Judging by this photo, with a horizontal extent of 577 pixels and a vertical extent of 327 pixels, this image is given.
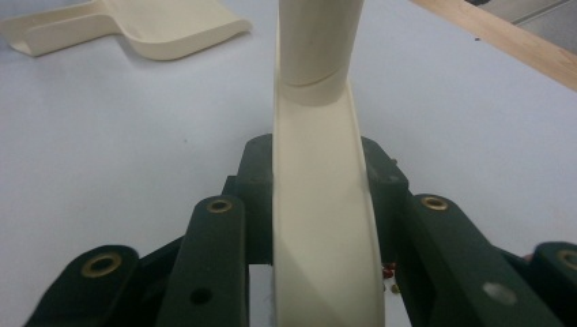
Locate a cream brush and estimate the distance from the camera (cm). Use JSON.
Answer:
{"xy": [320, 225], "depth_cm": 7.5}

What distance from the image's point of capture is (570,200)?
0.181 meters

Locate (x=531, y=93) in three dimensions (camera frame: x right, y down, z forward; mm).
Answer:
(200, -58, 242)

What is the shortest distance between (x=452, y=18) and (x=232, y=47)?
261 millimetres

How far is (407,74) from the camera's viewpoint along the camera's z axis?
0.251 metres

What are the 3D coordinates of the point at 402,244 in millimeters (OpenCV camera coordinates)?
(30, 21, 76)

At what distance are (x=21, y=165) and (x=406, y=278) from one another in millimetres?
228

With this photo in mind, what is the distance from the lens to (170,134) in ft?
0.669

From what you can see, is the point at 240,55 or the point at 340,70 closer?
the point at 340,70

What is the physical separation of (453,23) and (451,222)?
0.352 metres

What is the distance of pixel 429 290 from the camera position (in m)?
0.062

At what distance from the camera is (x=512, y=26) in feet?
1.113

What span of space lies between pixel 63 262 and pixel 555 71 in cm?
42.8

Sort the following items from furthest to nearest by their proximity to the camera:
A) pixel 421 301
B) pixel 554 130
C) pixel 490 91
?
pixel 490 91 > pixel 554 130 > pixel 421 301

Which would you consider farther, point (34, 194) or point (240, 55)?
point (240, 55)

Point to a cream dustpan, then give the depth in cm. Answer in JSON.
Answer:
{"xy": [163, 23], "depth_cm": 28.1}

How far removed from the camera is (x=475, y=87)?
243 mm

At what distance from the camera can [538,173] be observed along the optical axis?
0.632ft

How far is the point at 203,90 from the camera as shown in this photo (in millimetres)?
231
